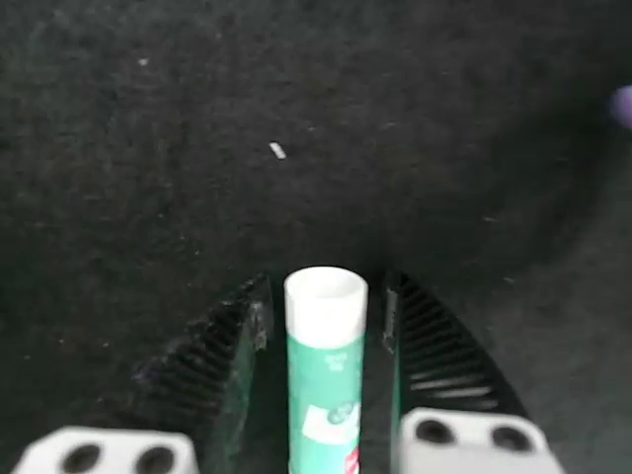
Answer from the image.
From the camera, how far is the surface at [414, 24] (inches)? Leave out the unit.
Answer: 4.1
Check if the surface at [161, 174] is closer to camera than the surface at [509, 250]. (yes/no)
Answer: Yes
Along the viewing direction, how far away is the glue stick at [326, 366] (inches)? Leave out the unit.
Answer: 4.7
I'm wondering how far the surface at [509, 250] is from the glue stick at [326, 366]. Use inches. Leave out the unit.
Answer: 2.5
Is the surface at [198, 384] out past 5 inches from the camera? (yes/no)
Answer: No
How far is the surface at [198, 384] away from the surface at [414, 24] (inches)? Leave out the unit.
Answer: 3.7
